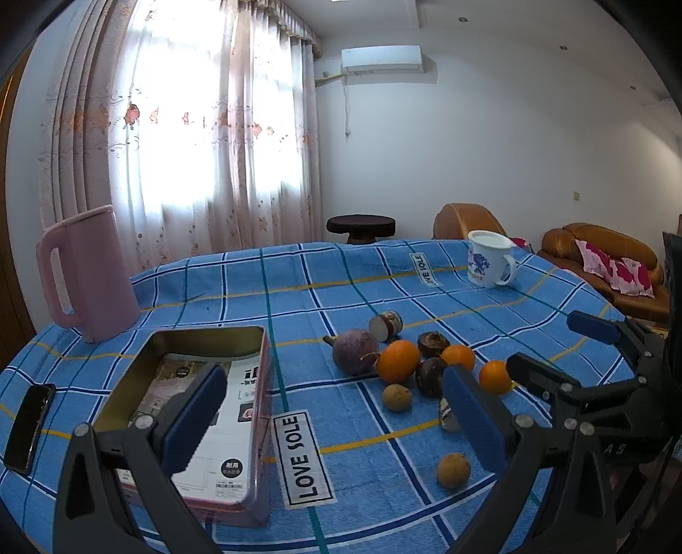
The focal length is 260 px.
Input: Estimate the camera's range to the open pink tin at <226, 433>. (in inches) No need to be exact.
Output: 8 inches.
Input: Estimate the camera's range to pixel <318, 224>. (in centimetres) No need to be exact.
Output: 259 centimetres.
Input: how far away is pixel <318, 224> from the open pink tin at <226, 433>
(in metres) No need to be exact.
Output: 2.53 metres.
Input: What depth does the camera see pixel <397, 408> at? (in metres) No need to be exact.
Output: 0.21 metres.
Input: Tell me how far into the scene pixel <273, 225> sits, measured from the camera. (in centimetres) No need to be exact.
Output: 190 centimetres.
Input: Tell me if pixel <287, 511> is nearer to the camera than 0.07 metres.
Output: No.
